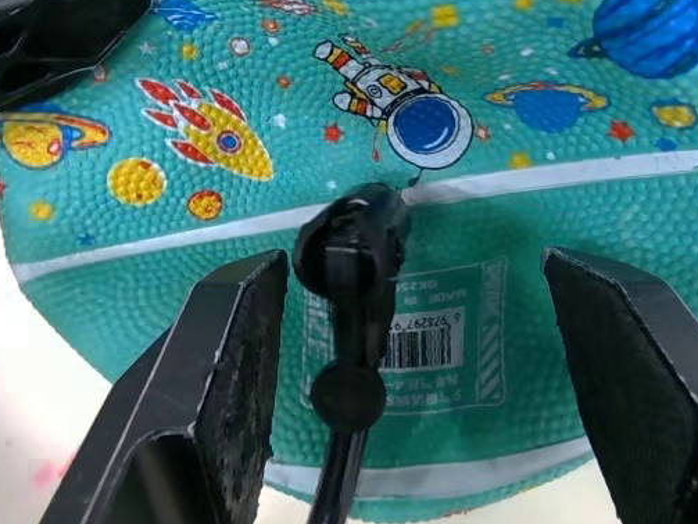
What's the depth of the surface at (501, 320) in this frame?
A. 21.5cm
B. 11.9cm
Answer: B.
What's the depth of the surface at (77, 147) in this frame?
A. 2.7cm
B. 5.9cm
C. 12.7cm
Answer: C.
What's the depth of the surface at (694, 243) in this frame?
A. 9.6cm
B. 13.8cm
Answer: A.
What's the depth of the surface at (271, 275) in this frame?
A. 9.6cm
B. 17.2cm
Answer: A.
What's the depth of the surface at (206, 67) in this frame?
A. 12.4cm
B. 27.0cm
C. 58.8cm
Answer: A.
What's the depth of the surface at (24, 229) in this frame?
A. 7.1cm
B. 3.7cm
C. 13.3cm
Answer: C.
